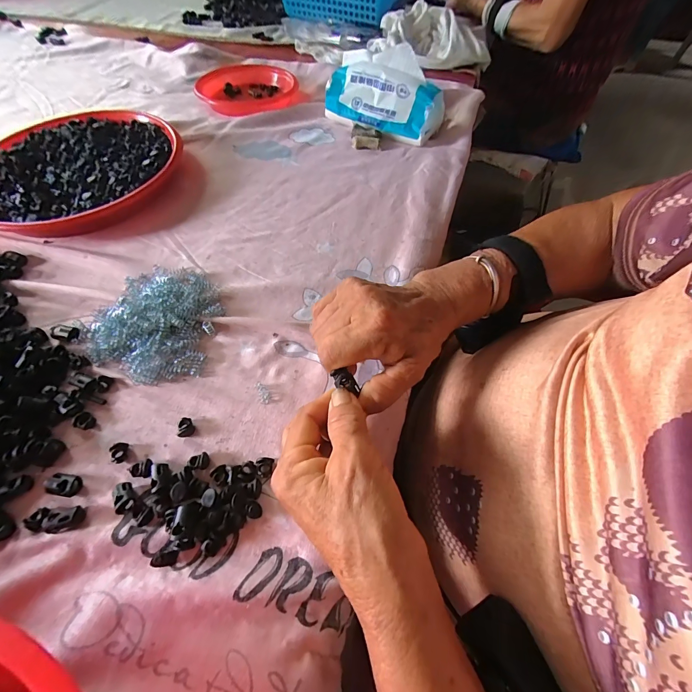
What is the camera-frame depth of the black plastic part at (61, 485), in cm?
23.4
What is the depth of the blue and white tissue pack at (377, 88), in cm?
46.2
